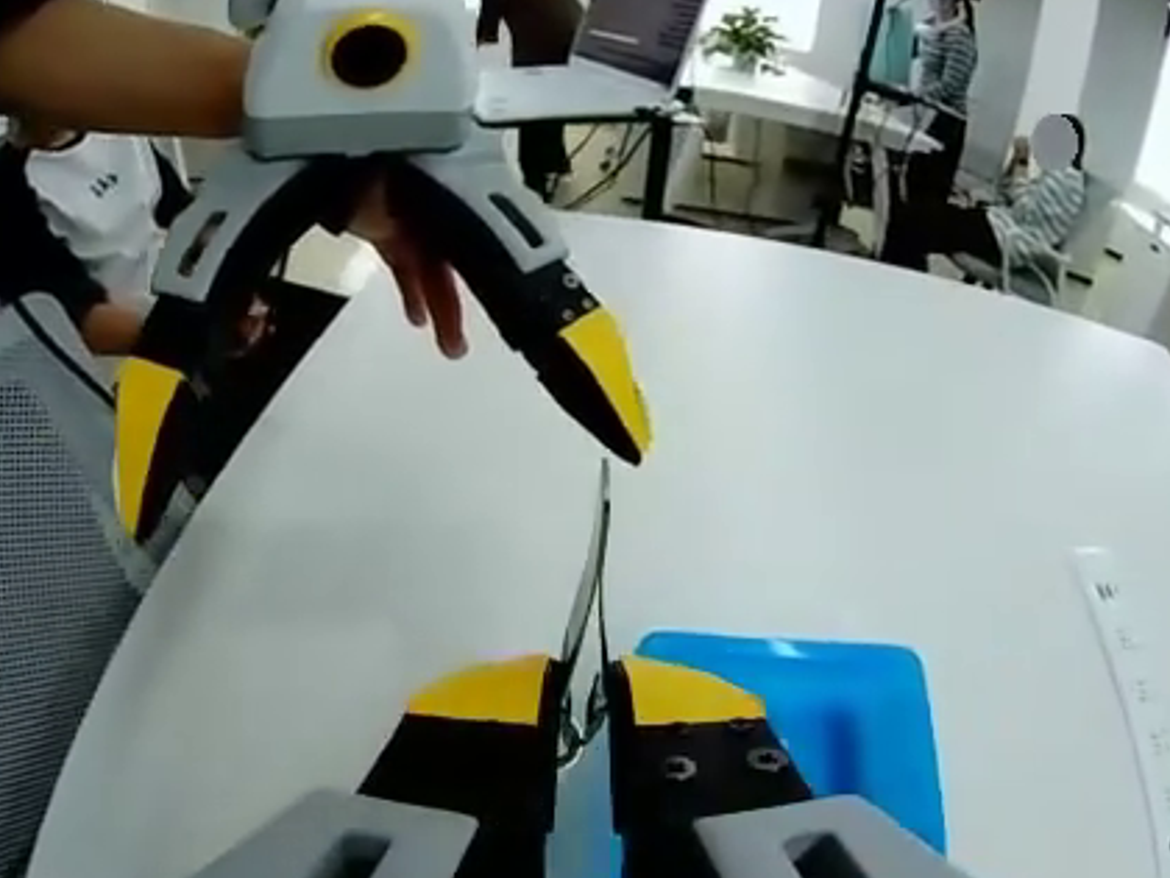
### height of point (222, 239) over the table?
roughly 18.4 centimetres

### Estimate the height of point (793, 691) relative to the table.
roughly 1.8 centimetres

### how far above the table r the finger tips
roughly 12.5 centimetres

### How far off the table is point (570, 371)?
roughly 14.2 centimetres

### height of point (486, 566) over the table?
roughly 0.0 centimetres

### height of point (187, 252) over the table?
roughly 18.2 centimetres

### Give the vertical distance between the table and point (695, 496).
roughly 0.0 centimetres

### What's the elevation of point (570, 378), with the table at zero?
roughly 13.9 centimetres

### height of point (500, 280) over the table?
roughly 16.0 centimetres

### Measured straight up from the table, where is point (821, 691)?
roughly 1.9 centimetres

